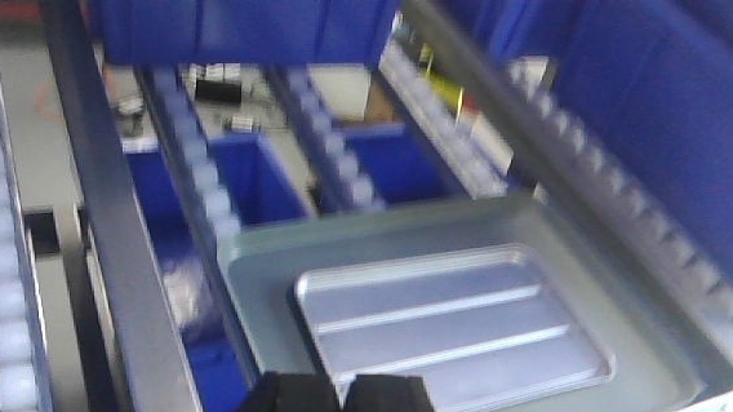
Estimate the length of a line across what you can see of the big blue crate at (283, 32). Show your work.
Real size: about 31.9 cm
Edge pixels: (97, 32), (387, 32)
Size in the image = 387 - 97 = 290 px
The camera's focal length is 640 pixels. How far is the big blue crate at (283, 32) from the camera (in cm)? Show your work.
Distance = focal length * real size / size in the image = 640 * 31.9 / 290 = 70.4 cm
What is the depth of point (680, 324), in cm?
53.9
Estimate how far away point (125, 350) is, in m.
0.403
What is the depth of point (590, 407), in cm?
45.4
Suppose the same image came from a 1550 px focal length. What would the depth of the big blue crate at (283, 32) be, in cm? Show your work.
Distance = focal length * real size / size in the image = 1550 * 31.9 / 290 = 170.5 cm
